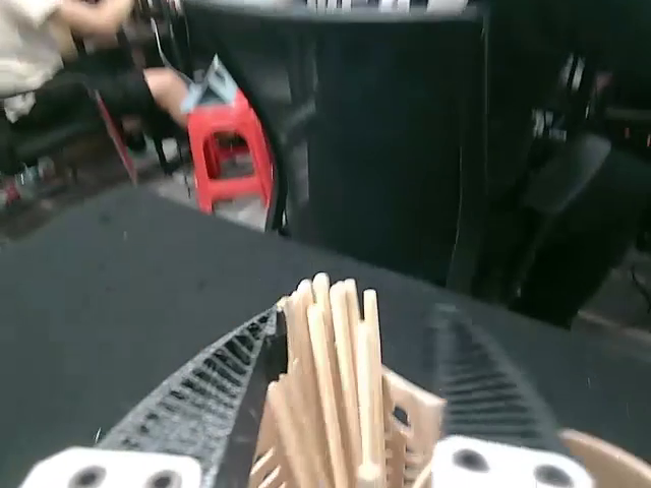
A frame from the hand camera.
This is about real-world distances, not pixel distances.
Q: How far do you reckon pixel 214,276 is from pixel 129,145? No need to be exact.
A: I get 1.8m.
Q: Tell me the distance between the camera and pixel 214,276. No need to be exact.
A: Maybe 0.5m.
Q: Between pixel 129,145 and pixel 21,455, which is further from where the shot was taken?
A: It would be pixel 129,145.
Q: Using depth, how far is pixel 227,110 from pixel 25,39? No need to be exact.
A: About 0.7m apart.
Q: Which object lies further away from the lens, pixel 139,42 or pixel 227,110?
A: Pixel 139,42 is further away.
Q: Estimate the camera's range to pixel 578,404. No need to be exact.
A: The depth is 0.3m.
